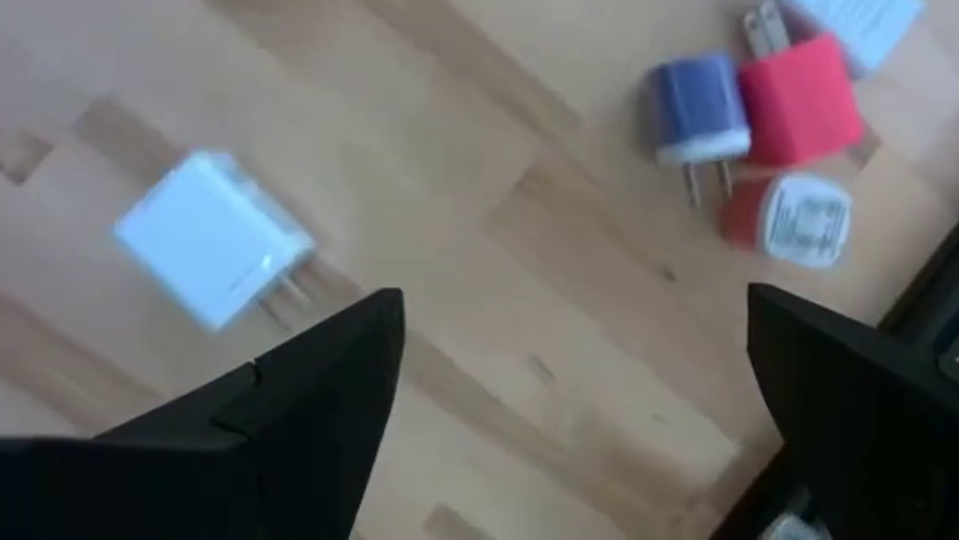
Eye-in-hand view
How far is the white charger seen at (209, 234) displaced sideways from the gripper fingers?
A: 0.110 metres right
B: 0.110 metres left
B

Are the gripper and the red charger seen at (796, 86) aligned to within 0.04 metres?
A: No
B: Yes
A

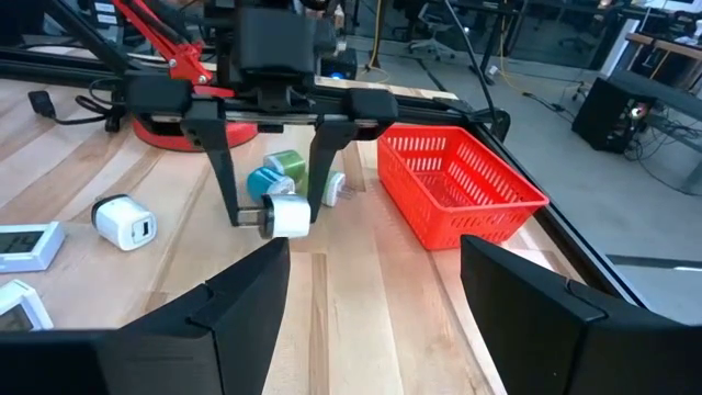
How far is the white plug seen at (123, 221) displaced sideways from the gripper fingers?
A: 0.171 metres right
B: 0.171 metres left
B

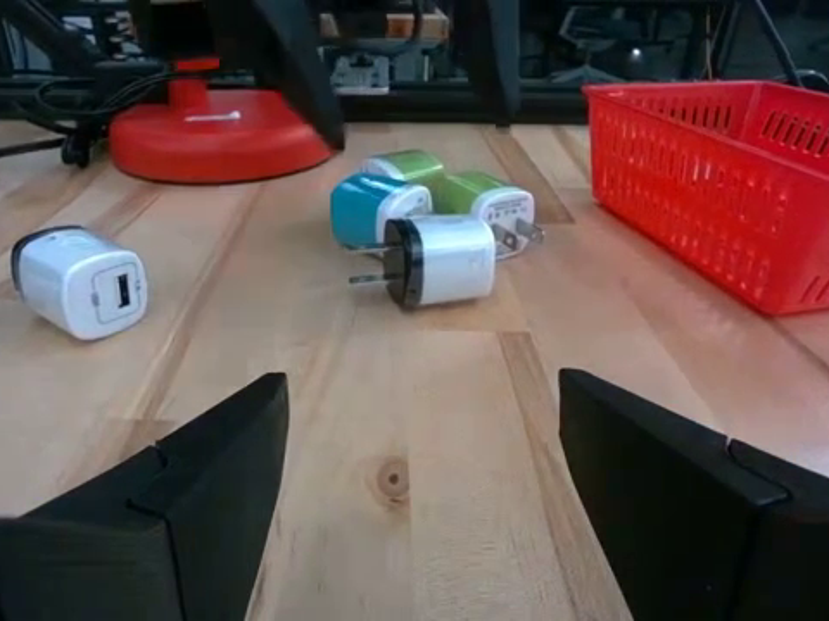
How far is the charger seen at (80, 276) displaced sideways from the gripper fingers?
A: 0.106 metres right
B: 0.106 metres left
B

